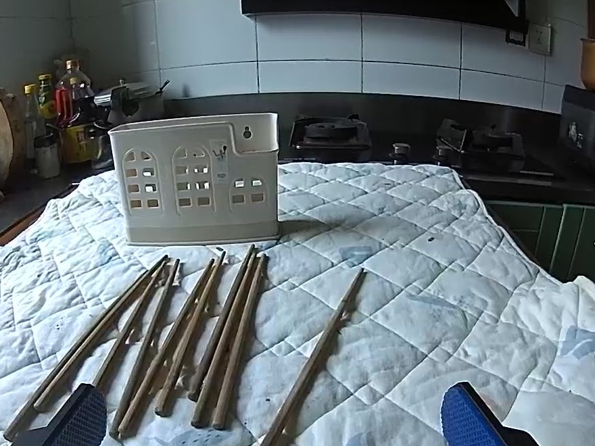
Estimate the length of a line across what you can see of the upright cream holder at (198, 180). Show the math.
True size ≈ 18.8 cm
Edge pixels: (119, 186), (277, 176)
Size in the image = sqrt((277 - 119)^2 + (186 - 176)^2) = 158 px
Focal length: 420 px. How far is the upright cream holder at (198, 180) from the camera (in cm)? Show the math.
Distance = focal length * true size / size in the image = 420 * 18.8 / 158 = 50.0 cm
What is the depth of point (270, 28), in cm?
115.1
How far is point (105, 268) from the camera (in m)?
0.451
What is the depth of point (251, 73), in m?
1.231
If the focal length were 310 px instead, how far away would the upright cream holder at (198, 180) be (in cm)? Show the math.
Distance = focal length * true size / size in the image = 310 * 18.8 / 158 = 36.9 cm
